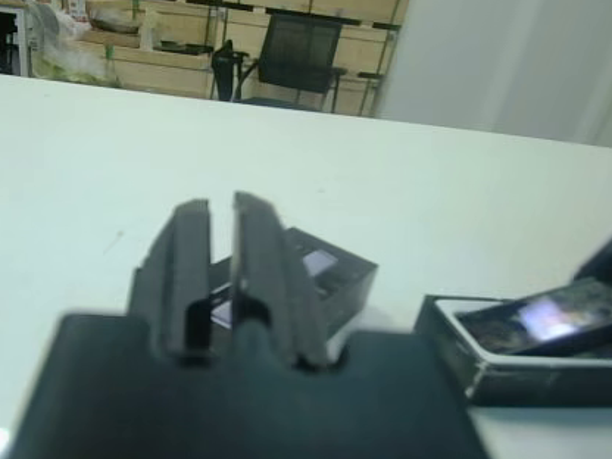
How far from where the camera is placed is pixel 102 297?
0.21 meters

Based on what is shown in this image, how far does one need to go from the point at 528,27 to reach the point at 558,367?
3468mm

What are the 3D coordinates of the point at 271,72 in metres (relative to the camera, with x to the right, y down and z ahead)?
(-0.243, -1.092, 3.063)

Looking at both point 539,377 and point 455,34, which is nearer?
point 539,377

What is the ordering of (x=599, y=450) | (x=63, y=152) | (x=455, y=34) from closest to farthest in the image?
(x=599, y=450) → (x=63, y=152) → (x=455, y=34)

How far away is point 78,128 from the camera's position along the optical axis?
0.45m

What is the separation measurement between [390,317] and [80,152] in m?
0.32

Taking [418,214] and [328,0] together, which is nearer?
[418,214]

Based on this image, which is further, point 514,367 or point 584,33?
point 584,33

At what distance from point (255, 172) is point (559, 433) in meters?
0.31

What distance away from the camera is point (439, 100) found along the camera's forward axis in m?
3.27

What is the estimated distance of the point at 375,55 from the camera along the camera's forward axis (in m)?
3.31

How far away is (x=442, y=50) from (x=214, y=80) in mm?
1537

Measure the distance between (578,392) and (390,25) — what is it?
3.44m

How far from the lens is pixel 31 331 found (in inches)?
6.92

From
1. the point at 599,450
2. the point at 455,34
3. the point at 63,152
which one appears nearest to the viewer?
the point at 599,450

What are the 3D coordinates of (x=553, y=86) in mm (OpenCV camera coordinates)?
(1620, -952, 3260)

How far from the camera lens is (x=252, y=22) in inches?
124.09

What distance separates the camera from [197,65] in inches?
116.13

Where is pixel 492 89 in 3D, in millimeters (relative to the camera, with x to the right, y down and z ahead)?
(1233, -948, 3252)

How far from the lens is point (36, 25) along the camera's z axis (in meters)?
2.53

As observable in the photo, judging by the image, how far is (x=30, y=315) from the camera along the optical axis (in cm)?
18.5

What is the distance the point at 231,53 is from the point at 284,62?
14.54 inches
